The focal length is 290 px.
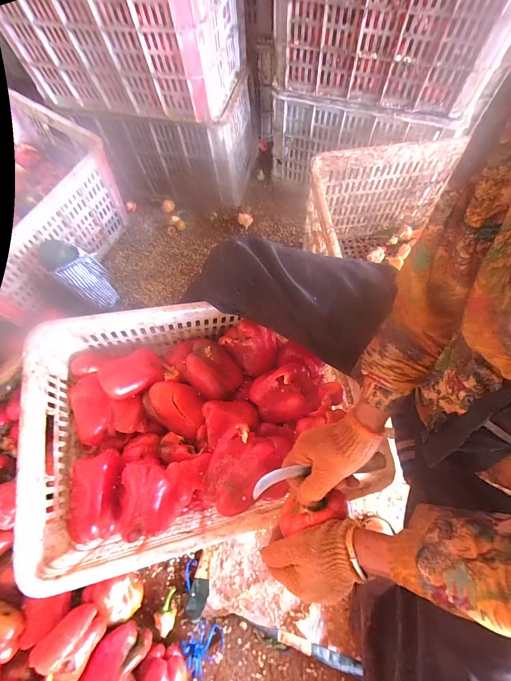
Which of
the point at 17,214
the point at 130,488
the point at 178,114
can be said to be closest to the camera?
the point at 130,488

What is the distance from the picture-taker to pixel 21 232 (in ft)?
2.249

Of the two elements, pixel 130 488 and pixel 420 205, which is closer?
pixel 130 488

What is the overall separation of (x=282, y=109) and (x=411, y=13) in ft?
1.116

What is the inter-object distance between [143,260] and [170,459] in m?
0.697

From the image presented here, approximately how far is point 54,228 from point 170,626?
93.8cm

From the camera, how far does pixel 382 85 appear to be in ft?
2.242

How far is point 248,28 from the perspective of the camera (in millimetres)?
795

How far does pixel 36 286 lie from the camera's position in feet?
2.546

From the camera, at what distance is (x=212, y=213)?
3.231 ft

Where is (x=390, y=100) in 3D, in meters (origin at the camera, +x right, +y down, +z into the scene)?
(0.321, -0.573, 0.699)

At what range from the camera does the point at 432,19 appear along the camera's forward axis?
568 millimetres

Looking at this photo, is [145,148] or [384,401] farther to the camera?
[145,148]

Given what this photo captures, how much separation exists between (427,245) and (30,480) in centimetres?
53.9

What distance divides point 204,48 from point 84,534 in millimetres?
919

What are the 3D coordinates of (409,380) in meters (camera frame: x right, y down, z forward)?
(0.186, 0.048, 0.355)

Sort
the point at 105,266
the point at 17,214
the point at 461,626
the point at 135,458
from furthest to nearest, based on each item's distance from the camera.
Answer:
the point at 105,266
the point at 17,214
the point at 135,458
the point at 461,626

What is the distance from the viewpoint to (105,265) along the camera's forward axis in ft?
3.139

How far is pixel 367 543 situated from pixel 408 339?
0.767ft

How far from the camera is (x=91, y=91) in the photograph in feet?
2.392

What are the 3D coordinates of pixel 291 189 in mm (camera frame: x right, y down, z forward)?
(123, -514, 999)

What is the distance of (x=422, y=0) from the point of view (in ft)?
1.778
